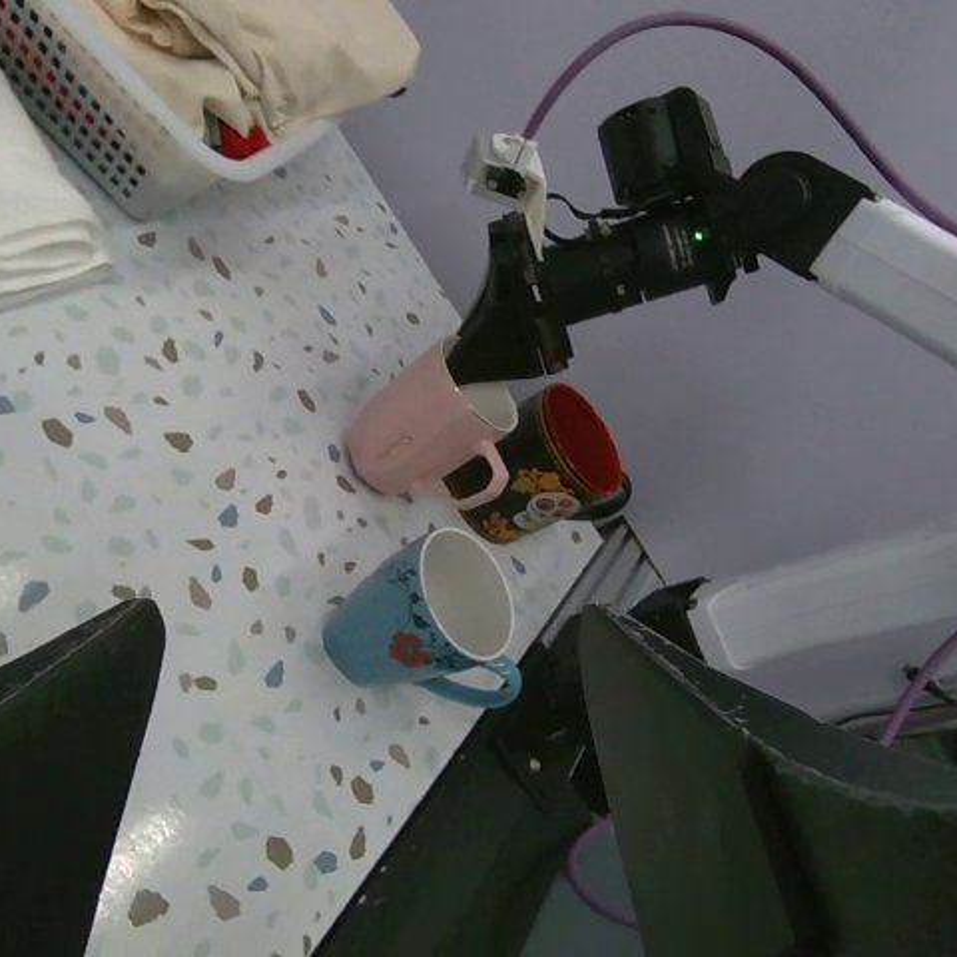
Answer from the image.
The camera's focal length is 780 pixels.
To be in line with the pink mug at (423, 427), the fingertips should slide 0.7 inches to the right.
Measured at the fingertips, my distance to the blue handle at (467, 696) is 14.7 inches.
